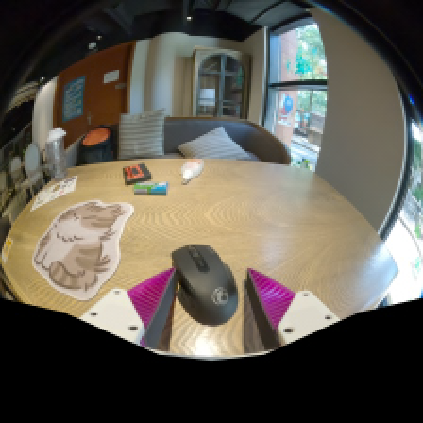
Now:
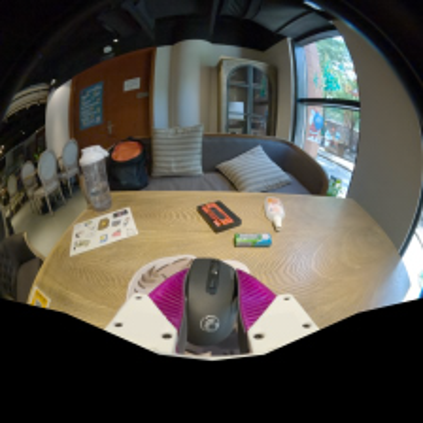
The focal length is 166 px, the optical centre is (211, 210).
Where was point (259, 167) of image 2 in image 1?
[217, 145]
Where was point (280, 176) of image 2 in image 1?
[238, 153]
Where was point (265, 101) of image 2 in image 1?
[240, 88]
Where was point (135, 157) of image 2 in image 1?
[101, 142]
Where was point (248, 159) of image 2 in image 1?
[207, 139]
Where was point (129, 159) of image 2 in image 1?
[96, 144]
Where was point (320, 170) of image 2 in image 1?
[281, 148]
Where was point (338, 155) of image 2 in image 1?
[308, 136]
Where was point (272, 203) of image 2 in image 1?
[191, 162]
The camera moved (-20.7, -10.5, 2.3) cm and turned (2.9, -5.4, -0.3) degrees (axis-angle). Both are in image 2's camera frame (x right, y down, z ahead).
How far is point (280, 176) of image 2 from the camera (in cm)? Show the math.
In image 1: (238, 153)
Lens distortion: too large to triangulate
Estimated depth ≈ 116.5 cm
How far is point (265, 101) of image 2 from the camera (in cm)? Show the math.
In image 1: (240, 88)
Lens distortion: too large to triangulate
Estimated depth ≈ 196.3 cm
